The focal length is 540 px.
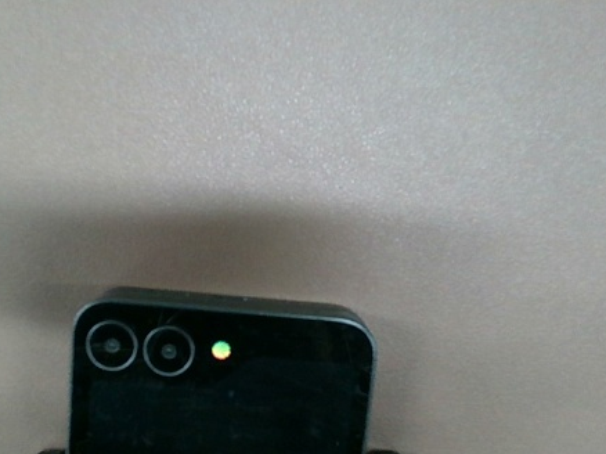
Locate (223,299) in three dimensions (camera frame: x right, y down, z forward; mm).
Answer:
(-20, 18, 129)

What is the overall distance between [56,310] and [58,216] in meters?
0.024

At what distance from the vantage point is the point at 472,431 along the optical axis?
142 millimetres

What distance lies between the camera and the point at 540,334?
0.465 feet

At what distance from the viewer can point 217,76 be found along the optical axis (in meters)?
0.129

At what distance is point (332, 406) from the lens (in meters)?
0.126

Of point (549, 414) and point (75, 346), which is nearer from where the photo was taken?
point (75, 346)

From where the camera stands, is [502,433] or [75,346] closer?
[75,346]

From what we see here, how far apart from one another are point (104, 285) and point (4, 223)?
0.095 ft

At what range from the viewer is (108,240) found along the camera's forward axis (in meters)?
0.130

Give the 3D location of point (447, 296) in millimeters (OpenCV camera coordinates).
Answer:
(36, 18, 139)

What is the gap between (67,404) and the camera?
0.132m

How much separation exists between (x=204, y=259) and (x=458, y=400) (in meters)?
0.076

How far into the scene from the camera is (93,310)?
0.387ft

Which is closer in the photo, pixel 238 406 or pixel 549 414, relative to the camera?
pixel 238 406

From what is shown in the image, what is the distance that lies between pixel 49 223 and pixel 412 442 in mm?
109

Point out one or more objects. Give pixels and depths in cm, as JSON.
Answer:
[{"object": "small black folded phone", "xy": [224, 410], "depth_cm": 12.3}]

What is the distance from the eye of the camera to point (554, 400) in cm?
14.3
